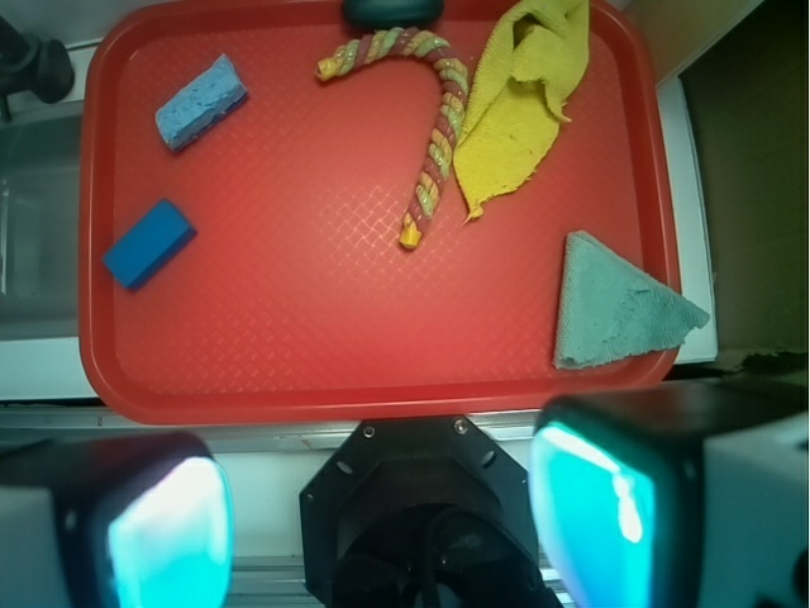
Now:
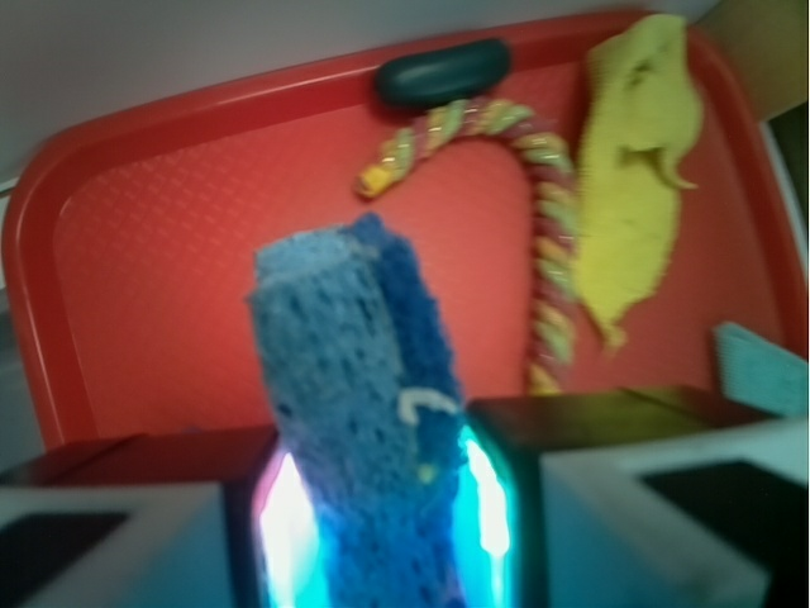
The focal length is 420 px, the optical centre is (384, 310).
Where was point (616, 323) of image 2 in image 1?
[482, 204]
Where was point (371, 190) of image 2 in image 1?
[322, 74]
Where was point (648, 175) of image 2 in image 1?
[538, 107]
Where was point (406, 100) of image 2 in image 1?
[361, 21]
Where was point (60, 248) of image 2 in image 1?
[124, 79]
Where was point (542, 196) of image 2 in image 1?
[444, 102]
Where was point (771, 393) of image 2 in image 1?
[609, 293]
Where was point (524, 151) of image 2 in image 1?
[440, 71]
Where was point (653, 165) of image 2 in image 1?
[543, 100]
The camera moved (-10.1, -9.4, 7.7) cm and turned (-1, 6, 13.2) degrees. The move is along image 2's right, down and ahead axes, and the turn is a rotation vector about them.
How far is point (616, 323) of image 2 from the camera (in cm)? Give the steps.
In image 1: (482, 204)
Lens distortion: small
Corrected for the turn = (482, 204) rotated by (1, -6, -13.2) degrees = (410, 184)
Disparity in x = 410 - 616 = -206 px
Pixels from centre = 410 - 384 = 26 px
Depth = (focal length × move right - pixels from centre × move ahead) / disparity = (420 × (-10.1) - 26 × 7.7) / (-206) = (-4242 - 200.2) / (-206) = -4442.2 / (-206) = 21.6 cm
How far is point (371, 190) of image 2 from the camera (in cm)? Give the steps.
In image 1: (322, 74)
Lens distortion: small
Corrected for the turn = (322, 74) rotated by (1, -6, -13.2) degrees = (220, 84)
Disparity in x = 220 - 371 = -151 px
Pixels from centre = 220 - 384 = -164 px
Depth = (focal length × move right - pixels from centre × move ahead) / disparity = (420 × (-10.1) - (-164) × 7.7) / (-151) = (-4242 - (-1262.8)) / (-151) = -2979.2 / (-151) = 19.7 cm
